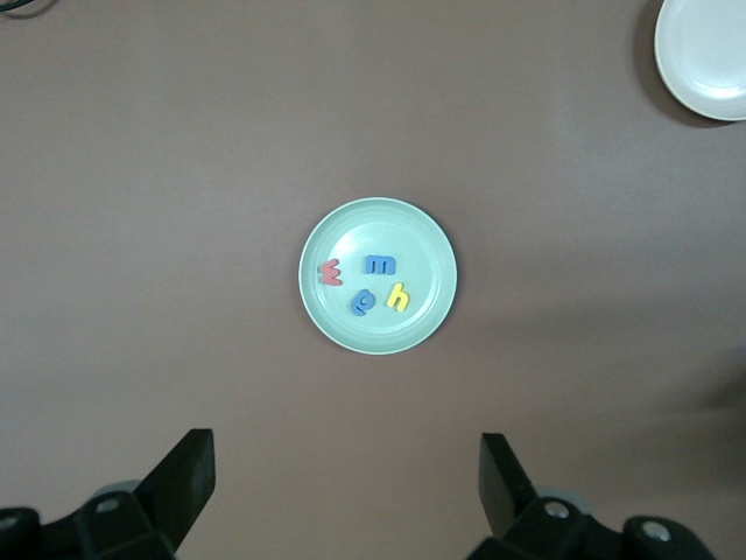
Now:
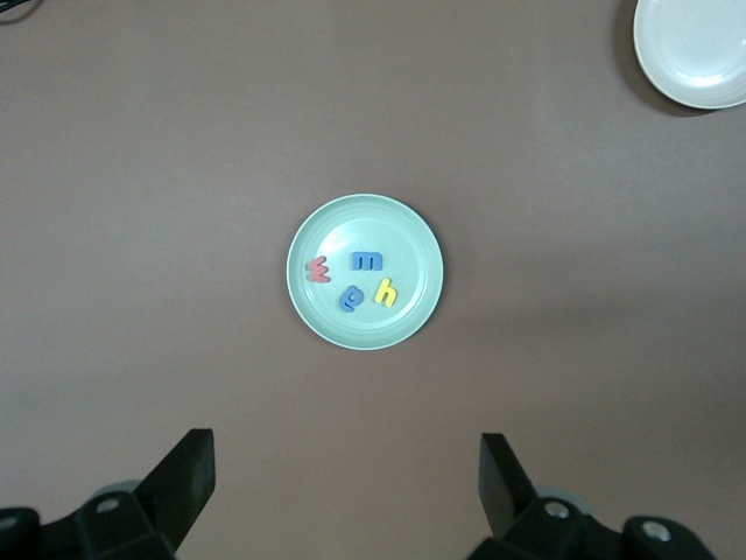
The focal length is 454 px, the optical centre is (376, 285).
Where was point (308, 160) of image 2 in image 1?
[323, 162]
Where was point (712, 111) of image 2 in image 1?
[730, 123]
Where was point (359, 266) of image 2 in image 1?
[372, 270]
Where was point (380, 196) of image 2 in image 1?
[395, 200]
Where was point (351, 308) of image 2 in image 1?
[362, 312]
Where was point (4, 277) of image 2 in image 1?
[13, 271]
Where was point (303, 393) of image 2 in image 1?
[312, 396]
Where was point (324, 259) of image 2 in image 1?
[337, 262]
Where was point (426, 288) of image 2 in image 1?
[438, 294]
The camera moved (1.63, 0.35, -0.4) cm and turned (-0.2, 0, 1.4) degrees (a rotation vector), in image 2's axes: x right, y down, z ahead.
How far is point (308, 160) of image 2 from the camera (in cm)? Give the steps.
Same point in image 1: (323, 162)
Lens distortion: small
Corrected for the turn = (323, 162) rotated by (0.2, 0, -1.4) degrees = (320, 162)
Shift in x = 320 - 308 = 12 px
Pixels from centre = 320 - 376 = -56 px
Depth = (focal length * move right - pixels from centre * move ahead) / shift = (454 * 1.63 - (-56) * (-0.4)) / 12 = (740.02 - 22.4) / 12 = 717.62 / 12 = 59.8 cm
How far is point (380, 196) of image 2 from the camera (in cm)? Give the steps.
Same point in image 1: (395, 200)
Lens distortion: small
Corrected for the turn = (395, 200) rotated by (0.2, 0, -1.4) degrees = (393, 198)
Shift in x = 393 - 380 = 13 px
Pixels from centre = 393 - 376 = 17 px
Depth = (focal length * move right - pixels from centre * move ahead) / shift = (454 * 1.63 - 17 * (-0.4)) / 13 = (740.02 - (-6.8)) / 13 = 746.82 / 13 = 57.4 cm
